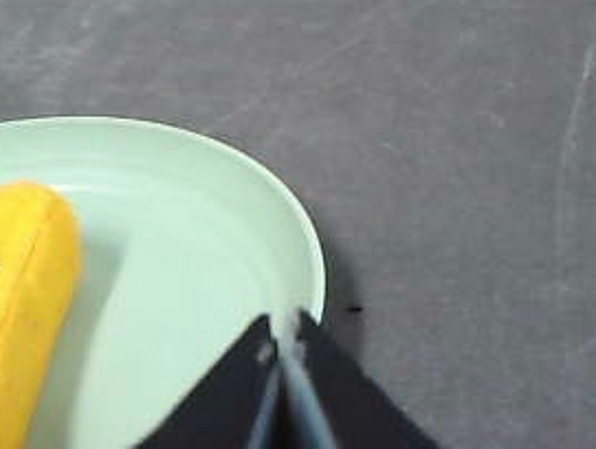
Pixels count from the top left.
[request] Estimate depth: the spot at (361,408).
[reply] Approximately 10.3 cm
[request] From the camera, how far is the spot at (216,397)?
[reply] Approximately 10.5 cm
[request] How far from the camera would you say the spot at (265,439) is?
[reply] Approximately 10.8 cm
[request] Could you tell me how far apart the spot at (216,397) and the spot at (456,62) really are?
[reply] Approximately 35.2 cm
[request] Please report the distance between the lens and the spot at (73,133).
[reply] Approximately 36.8 cm
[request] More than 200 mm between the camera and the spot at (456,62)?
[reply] Yep
